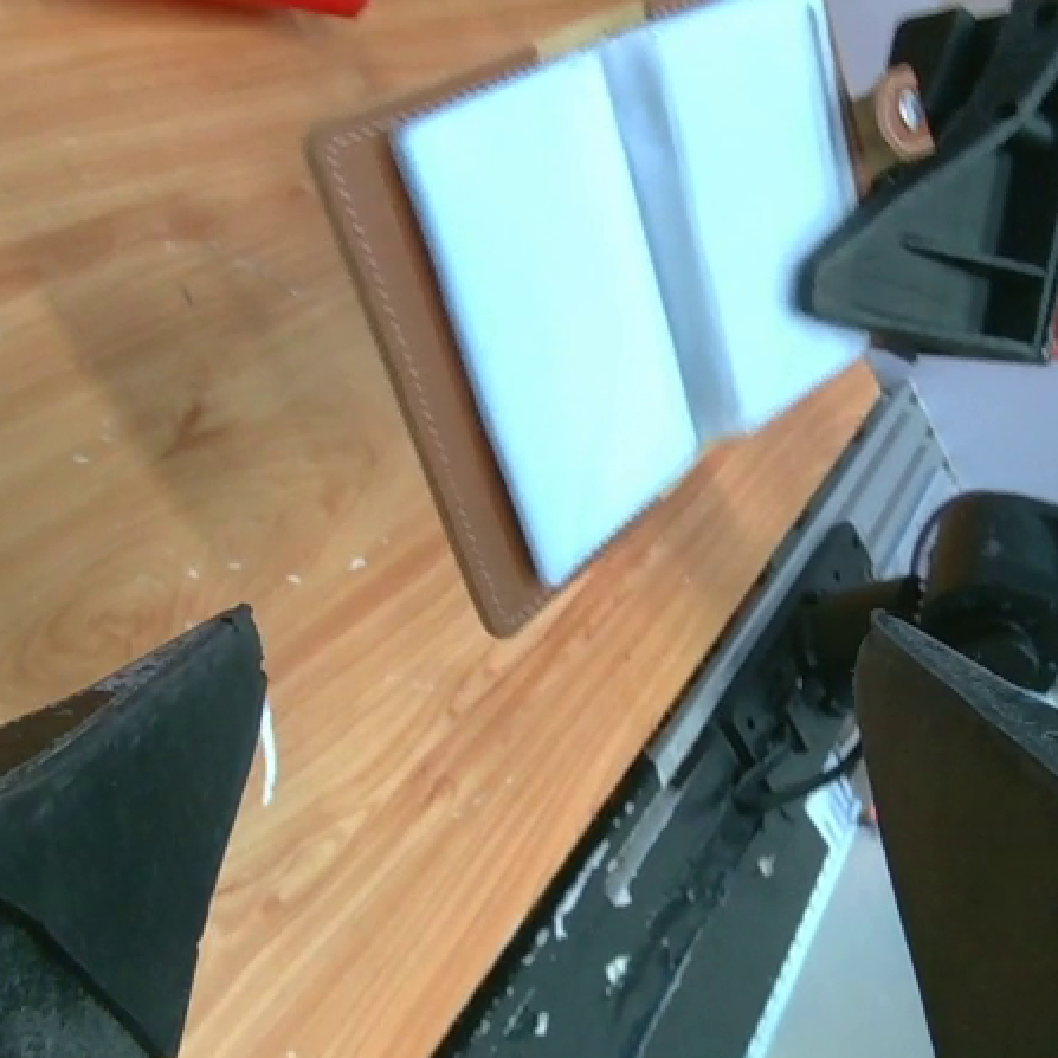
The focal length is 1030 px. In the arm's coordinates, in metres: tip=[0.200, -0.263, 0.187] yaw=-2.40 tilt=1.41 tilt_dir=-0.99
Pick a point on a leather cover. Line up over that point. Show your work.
Leather cover: pixel (372, 221)
Spot straight below the gripper: (76, 795)
Error right in the image ≈ -0.029 m, after correcting for the viewing angle (in raw pixels, the point is right of the landing spot)
Error up in the image ≈ 0.071 m
Image right, in the arm's axes = (cos(yaw), sin(yaw)) = (cos(-2.40), sin(-2.40)) = (-0.737, -0.675)
Image up, in the arm's axes = (-sin(yaw), cos(yaw)) = (0.675, -0.737)
Move = error right × image right + error up × image up = -0.029 × (-0.737, -0.675) + 0.071 × (0.675, -0.737) = (0.069, -0.033) m
New position = tip + move = (0.200, -0.263) + (0.069, -0.033) = (0.269, -0.296) m
Length of the move = √(0.069² + (-0.033)²) = 0.076 m
Lined up to begin with (within 0.02 m)? 0.076 ≥ 0.02, so no
